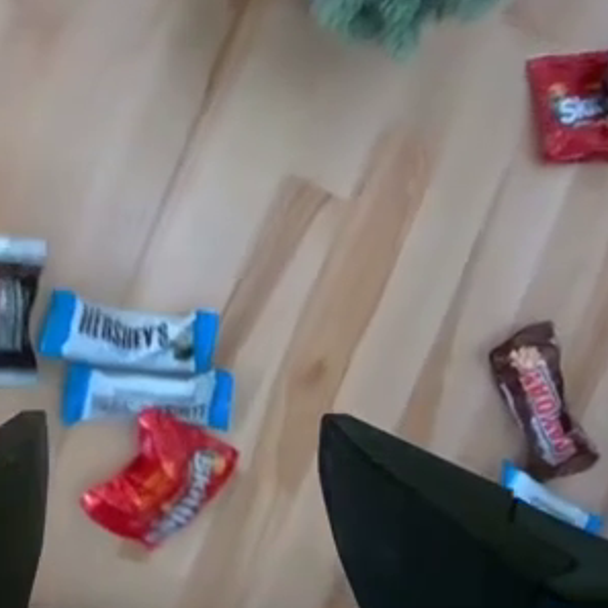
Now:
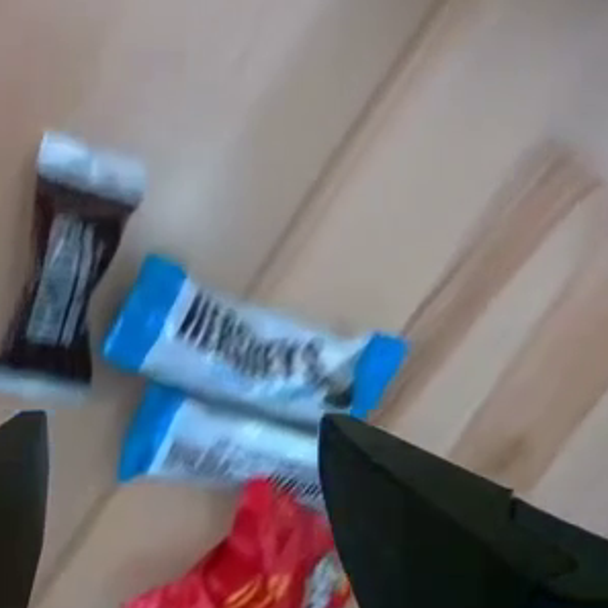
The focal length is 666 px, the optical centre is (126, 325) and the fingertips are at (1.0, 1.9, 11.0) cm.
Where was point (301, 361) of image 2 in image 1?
[157, 335]
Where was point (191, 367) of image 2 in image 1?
[92, 350]
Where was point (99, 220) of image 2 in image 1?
[23, 276]
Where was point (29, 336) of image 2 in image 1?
out of view
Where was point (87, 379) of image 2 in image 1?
[34, 367]
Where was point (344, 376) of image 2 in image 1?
[184, 339]
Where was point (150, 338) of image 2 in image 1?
[64, 338]
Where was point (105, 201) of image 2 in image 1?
[26, 266]
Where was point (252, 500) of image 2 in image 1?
[146, 422]
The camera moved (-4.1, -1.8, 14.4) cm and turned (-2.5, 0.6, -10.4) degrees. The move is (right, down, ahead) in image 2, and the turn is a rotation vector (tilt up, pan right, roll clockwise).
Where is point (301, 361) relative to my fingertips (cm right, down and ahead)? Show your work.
Match in image 1: (157, 335)
Lens distortion: small
Corrected for the turn = (157, 335) rotated by (2.5, -0.6, 10.4) degrees = (150, 311)
Shift in x = 150 − 301 = -151 px
Pixels from centre = 150 − 126 = 24 px
Depth = (focal length × move right − pixels from centre × move ahead) / shift = (666 × (-4.1) − 24 × 14.4) / (-151) = (-2730.6 − 345.6) / (-151) = -3076.2 / (-151) = 20.4 cm
Right of the camera = (x − centre x) × depth / focal length = (301 − 126) × 20.4 / 666 = 5.4 cm
Down from the camera = (y − centre y) × depth / focal length = (361 − 325) × 20.4 / 666 = 1.1 cm
Offset = (right, down, depth) − fingertips = (5.4, 1.1, 20.4) − (1.0, 1.9, 11.0) = (4.4, -0.8, 9.4) cm
Would the fingertips close on that exact spot? no
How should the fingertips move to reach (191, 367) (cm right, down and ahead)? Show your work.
Match in image 1: (92, 350)
Lens distortion: small
Corrected for the turn = (92, 350) rotated by (2.5, -0.6, 10.4) degrees = (84, 314)
Shift in x = 84 − 191 = -107 px
Pixels from centre = 84 − 126 = -42 px
Depth = (focal length × move right − pixels from centre × move ahead) / shift = (666 × (-4.1) − (-42) × 14.4) / (-107) = (-2730.6 − (-604.8)) / (-107) = -2125.8 / (-107) = 19.9 cm
Right of the camera = (x − centre x) × depth / focal length = (191 − 126) × 19.9 / 666 = 1.9 cm
Down from the camera = (y − centre y) × depth / focal length = (367 − 325) × 19.9 / 666 = 1.3 cm
Offset = (right, down, depth) − fingertips = (1.9, 1.3, 19.9) − (1.0, 1.9, 11.0) = (0.9, -0.6, 8.9) cm
Would the fingertips close on that exact spot? no
